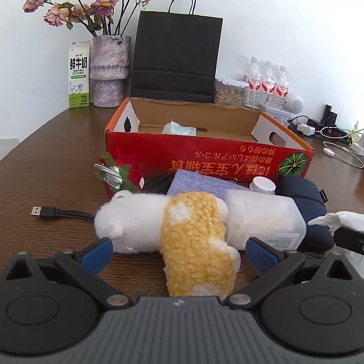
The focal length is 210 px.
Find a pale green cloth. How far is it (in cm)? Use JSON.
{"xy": [179, 128], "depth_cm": 33.0}
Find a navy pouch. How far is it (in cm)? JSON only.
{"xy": [307, 193], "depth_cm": 26.3}
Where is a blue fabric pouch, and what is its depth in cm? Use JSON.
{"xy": [195, 181], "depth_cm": 26.9}
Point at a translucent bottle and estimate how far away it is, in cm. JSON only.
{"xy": [264, 221], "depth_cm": 19.1}
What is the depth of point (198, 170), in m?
0.299
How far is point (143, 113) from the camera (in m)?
0.461
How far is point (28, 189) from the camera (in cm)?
25.1
